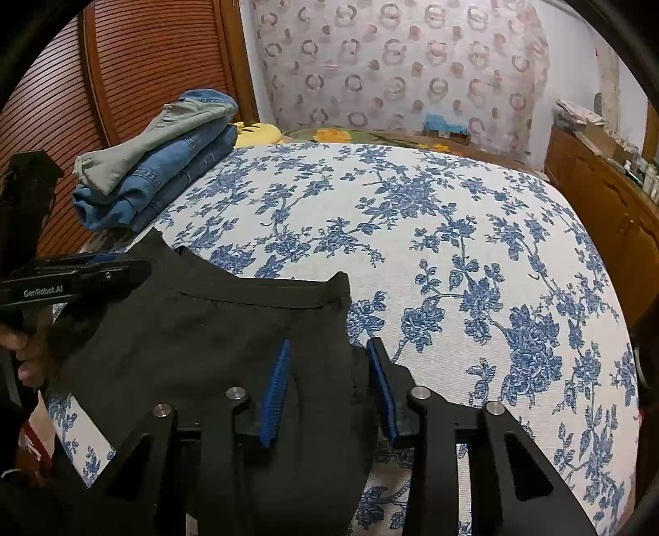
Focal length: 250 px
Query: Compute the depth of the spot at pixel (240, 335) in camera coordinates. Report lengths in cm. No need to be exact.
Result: Around 16 cm.
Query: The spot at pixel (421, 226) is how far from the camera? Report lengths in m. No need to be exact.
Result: Around 0.20 m.
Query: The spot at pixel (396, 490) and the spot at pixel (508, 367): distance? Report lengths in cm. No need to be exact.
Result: Around 9 cm.
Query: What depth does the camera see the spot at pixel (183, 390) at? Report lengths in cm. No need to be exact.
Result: Around 13 cm.
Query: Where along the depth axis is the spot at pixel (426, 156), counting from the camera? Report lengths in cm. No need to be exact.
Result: Around 30 cm.
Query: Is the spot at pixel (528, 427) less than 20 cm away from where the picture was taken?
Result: Yes.
